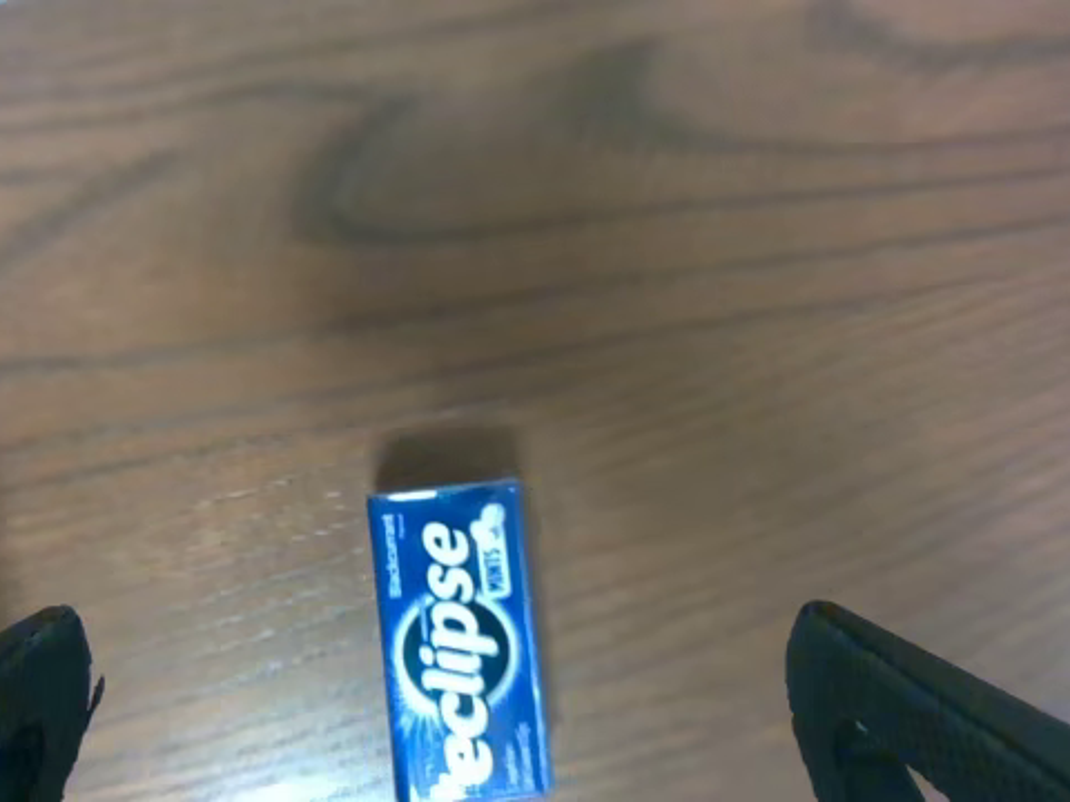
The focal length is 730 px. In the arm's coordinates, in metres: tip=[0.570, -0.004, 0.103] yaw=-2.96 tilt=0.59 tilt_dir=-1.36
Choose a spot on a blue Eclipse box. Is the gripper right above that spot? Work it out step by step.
Blue Eclipse box: pixel (446, 531)
Spot straight below the gripper: (433, 595)
Offset right in the image ≈ 0.003 m
Offset up in the image ≈ 0.016 m
Image right, in the arm's axes = (cos(yaw), sin(yaw)) = (cos(-2.96), sin(-2.96)) = (-0.984, -0.181)
Image up, in the arm's axes = (-sin(yaw), cos(yaw)) = (0.181, -0.984)
Move = offset right × image right + offset up × image up = 0.003 × (-0.984, -0.181) + 0.016 × (0.181, -0.984) = (0.000, -0.016) m
Goal = tip + move = (0.570, -0.004) + (0.000, -0.016) = (0.570, -0.020) m
Distance to move = √(0.000² + (-0.016)²) = 0.016 m
Lined up (within 0.02 m)? 0.016 < 0.02, so yes
